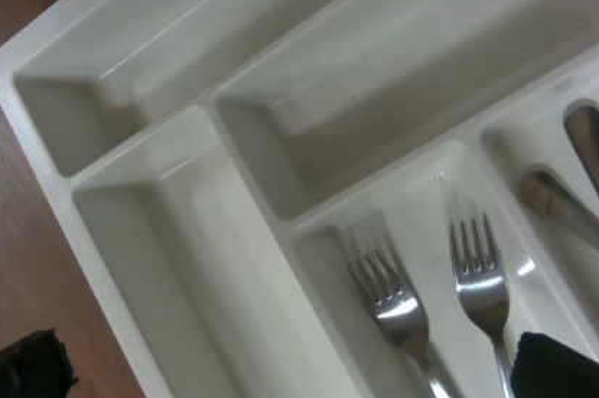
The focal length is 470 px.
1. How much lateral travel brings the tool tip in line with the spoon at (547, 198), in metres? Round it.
That's 0.14 m to the right.
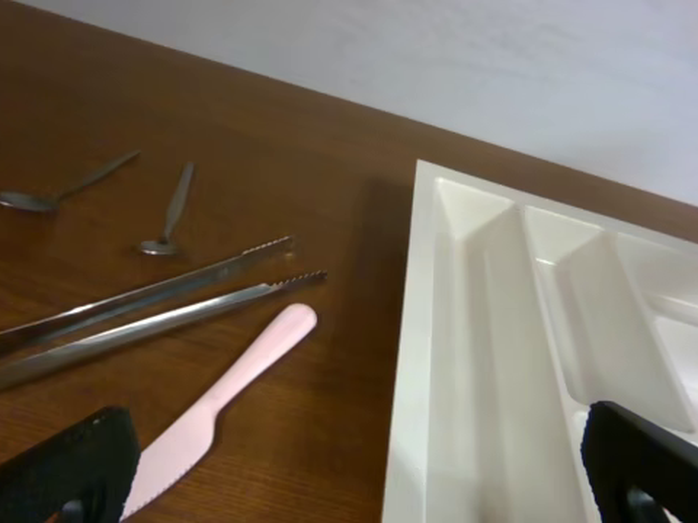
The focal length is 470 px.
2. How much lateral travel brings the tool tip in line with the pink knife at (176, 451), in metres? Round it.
That's 0.09 m to the left.
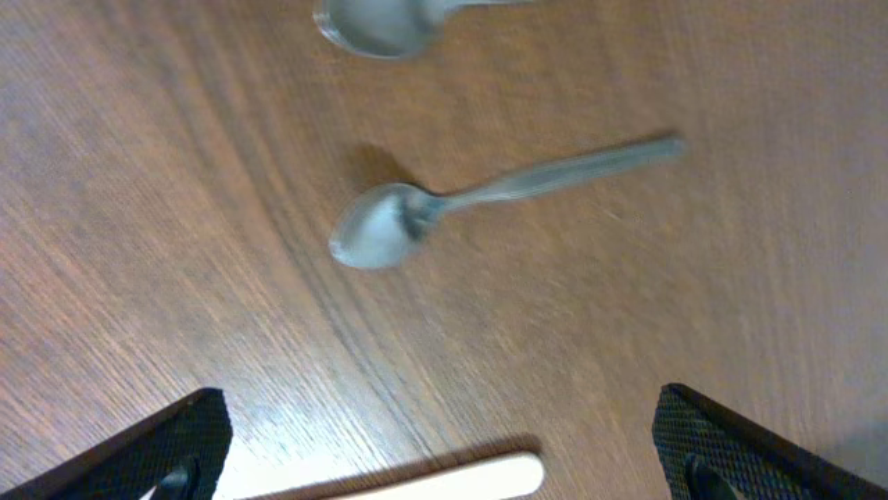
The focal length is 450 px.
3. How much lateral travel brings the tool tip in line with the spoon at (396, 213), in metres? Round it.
That's 0.02 m to the left.
